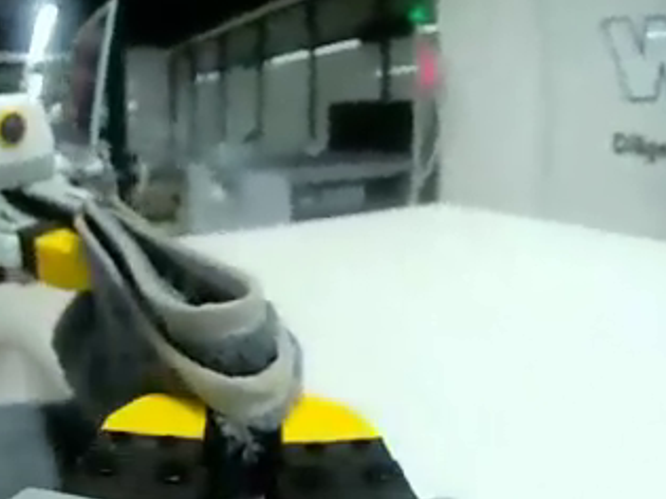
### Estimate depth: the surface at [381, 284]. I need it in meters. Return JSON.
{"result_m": 0.54}

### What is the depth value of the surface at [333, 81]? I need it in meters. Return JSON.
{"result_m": 4.16}

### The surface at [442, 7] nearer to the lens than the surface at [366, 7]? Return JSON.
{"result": true}

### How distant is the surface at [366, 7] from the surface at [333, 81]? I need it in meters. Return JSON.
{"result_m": 0.81}

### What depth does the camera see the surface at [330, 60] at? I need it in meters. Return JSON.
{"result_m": 4.11}

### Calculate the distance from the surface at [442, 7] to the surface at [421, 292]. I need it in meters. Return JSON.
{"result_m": 2.63}

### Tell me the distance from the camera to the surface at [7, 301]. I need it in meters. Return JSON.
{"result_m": 0.39}

